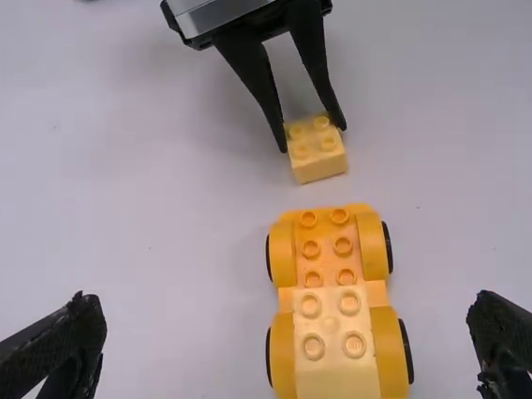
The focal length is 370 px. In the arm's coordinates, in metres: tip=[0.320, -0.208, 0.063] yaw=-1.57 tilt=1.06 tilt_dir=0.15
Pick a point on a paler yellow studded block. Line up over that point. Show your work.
Paler yellow studded block: at (334, 325)
Spot straight below the gripper: (319, 351)
Offset right in the image ~ 0.007 m
Offset up in the image ~ 0.009 m
Image right, in the arm's axes = (cos(yaw), sin(yaw)) = (cos(-1.57), sin(-1.57)) = (0.001, -1.000)
Image up, in the arm's axes = (-sin(yaw), cos(yaw)) = (1.000, 0.001)
Move = offset right * image right + offset up * image up = 0.007 * (0.001, -1.000) + 0.009 * (1.000, 0.001) = (0.009, -0.007) m
New position = tip + move = (0.320, -0.208) + (0.009, -0.007) = (0.329, -0.215) m
Distance to move = sqrt(0.009**2 + (-0.007)**2) = 0.011 m
Lined up before the move (within 0.02 m)? 0.011 < 0.02, so yes
